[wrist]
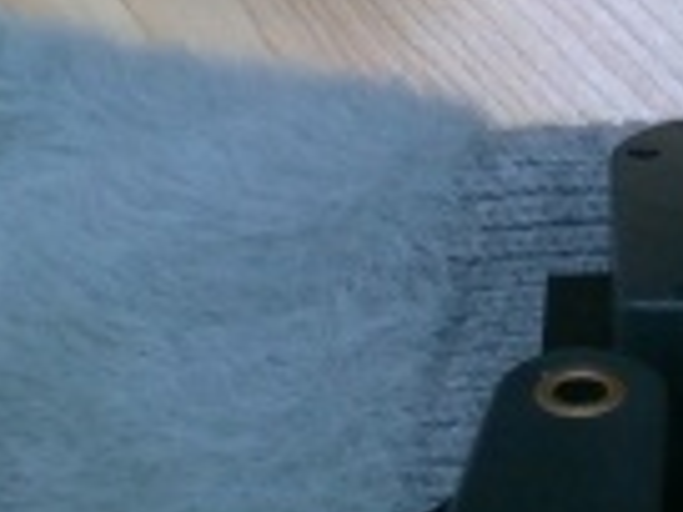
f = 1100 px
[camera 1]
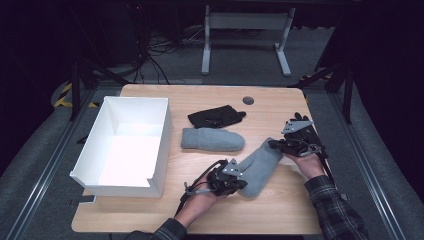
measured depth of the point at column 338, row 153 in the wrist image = 0.13 m
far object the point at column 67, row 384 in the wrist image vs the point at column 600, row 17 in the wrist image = The point at column 600, row 17 in the wrist image
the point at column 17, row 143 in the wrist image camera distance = 0.14 m
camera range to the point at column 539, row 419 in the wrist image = 0.07 m
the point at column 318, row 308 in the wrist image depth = 0.12 m
